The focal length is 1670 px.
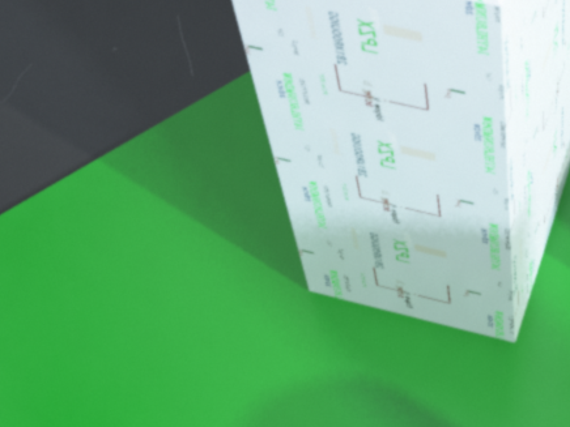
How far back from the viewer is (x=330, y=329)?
19.72 inches

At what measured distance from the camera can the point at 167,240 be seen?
52.4 cm

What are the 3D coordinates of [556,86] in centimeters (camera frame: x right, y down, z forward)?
(7.4, -3.4, 45.2)

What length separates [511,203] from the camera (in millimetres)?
425

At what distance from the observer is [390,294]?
0.49 meters

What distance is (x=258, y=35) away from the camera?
39.4 cm

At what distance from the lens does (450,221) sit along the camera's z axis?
0.44 m

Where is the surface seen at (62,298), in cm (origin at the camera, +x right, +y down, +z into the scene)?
(-6.9, 2.6, 51.9)

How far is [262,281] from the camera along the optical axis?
1.681ft

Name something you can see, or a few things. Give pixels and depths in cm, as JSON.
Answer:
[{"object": "box", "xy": [422, 46], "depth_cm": 37.4}]

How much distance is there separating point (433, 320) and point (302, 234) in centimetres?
5.1

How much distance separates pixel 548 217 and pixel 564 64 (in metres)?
0.06

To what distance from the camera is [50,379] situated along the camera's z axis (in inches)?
19.89
